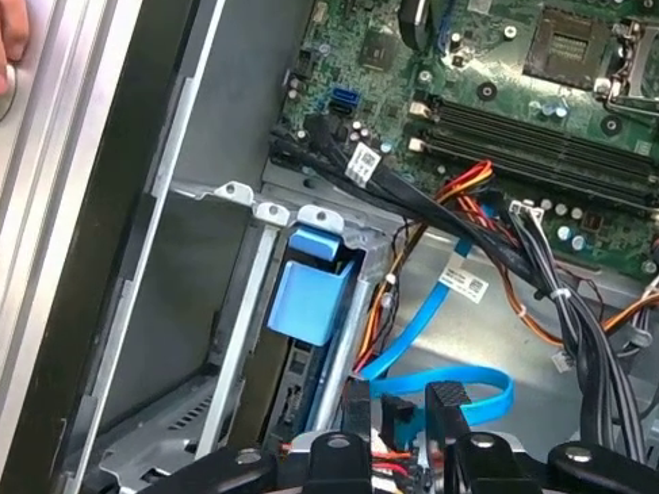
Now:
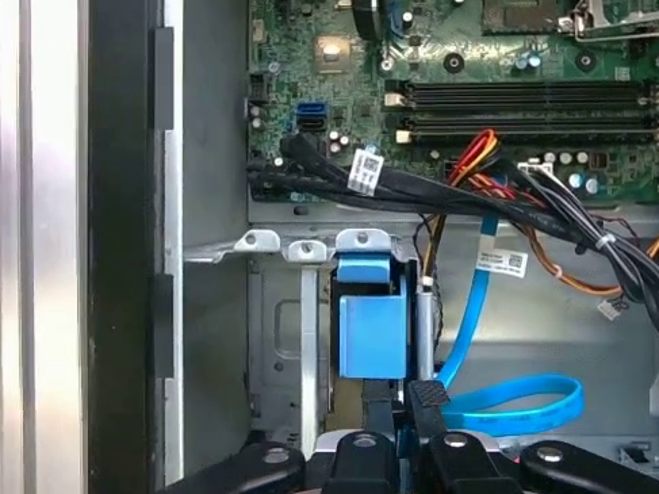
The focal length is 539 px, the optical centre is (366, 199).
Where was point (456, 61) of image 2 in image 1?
[490, 91]
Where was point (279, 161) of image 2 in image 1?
[302, 134]
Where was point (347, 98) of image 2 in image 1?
[380, 95]
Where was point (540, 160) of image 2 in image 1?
[535, 204]
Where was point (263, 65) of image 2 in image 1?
[315, 44]
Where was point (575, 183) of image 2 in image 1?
[563, 235]
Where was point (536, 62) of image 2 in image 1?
[562, 113]
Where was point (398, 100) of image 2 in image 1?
[422, 111]
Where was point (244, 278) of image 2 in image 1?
[242, 227]
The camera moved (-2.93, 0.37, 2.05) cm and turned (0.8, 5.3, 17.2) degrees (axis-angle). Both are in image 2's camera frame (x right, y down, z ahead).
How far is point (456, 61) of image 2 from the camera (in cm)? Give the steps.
Match in image 1: (490, 91)
Lens distortion: small
Corrected for the turn = (490, 91) rotated by (-0.8, -5.3, -17.2) degrees = (403, 76)
Shift in x = 403 - 456 = -53 px
Pixels from centre = 403 - 366 = 37 px
Depth = (focal length * move right - pixels from centre * move ahead) / shift = (539 * (-2.93) - 37 * 2.05) / (-53) = (-1579.27 - 75.85) / (-53) = -1655.12 / (-53) = 31.2 cm
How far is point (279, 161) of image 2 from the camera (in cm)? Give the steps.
Match in image 1: (302, 134)
Lens distortion: small
Corrected for the turn = (302, 134) rotated by (-0.8, -5.3, -17.2) degrees = (236, 170)
Shift in x = 236 - 279 = -43 px
Pixels from centre = 236 - 366 = -130 px
Depth = (focal length * move right - pixels from centre * move ahead) / shift = (539 * (-2.93) - (-130) * 2.05) / (-43) = (-1579.27 - (-266.5)) / (-43) = -1312.77 / (-43) = 30.5 cm
